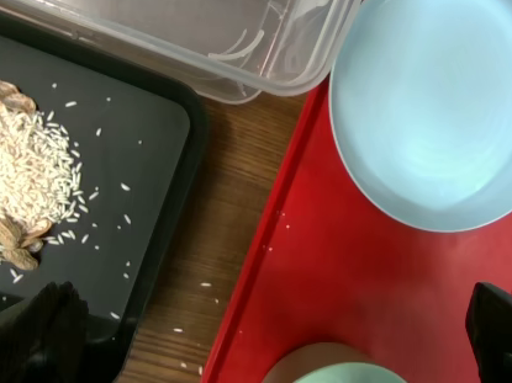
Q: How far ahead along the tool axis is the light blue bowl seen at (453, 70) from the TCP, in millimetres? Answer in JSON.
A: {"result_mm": 215}
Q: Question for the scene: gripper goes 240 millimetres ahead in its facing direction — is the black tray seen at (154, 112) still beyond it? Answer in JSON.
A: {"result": false}
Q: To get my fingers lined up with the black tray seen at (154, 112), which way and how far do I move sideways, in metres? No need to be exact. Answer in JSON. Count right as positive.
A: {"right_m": -0.08}
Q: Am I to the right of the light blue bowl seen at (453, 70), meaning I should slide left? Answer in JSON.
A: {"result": false}
